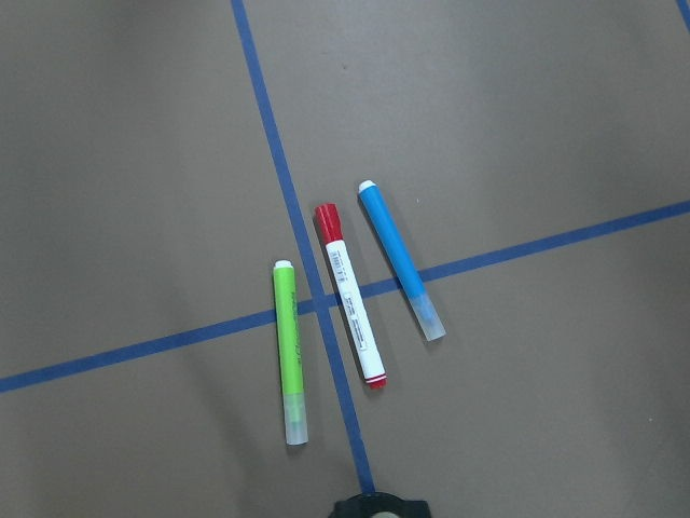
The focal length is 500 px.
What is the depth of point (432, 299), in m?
0.398
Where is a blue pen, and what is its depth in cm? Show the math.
Position in the image: (399, 256)
Endpoints: (364, 181), (437, 338)
Size in the image = sqrt((437 - 364)^2 + (338 - 181)^2) = 173 px
Physical size ≈ 13.6 cm
Distance = focal length * physical size / size in the image = 500 * 13.6 / 173 = 39.3 cm
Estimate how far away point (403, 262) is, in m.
0.389
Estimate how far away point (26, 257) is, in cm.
38.4
